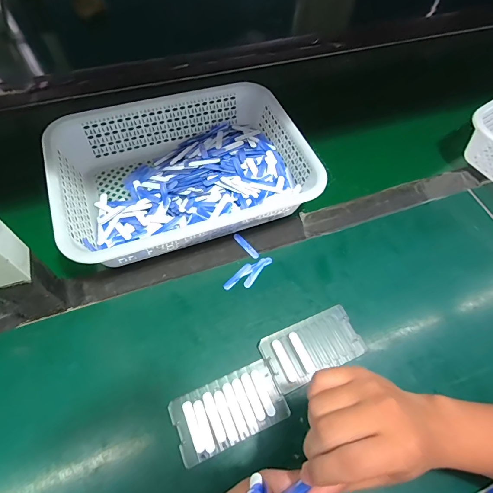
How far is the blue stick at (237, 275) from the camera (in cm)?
44.8
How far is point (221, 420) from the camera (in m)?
0.36
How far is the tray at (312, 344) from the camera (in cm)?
40.3
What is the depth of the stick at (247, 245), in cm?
47.4
